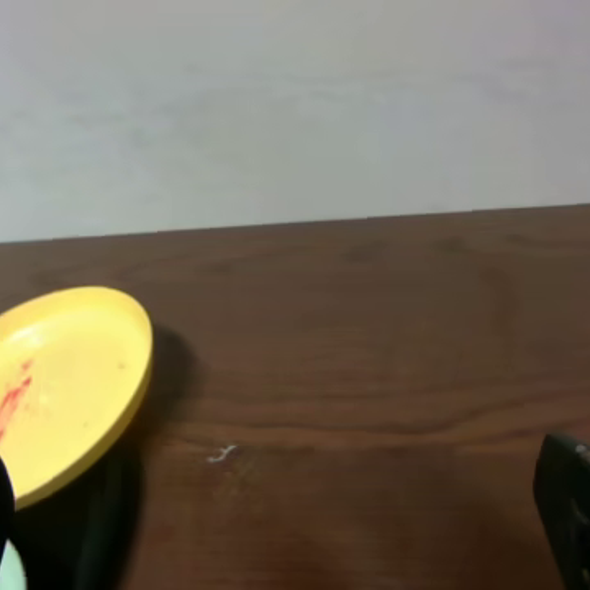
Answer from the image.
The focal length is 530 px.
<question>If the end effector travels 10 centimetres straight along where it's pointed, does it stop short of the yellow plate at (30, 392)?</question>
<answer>yes</answer>
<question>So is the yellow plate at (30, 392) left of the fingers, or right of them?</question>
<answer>From what I can see, left.</answer>
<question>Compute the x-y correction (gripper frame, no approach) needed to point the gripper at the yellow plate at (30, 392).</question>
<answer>You'd move 16.2 centimetres left and 14.8 centimetres down.</answer>
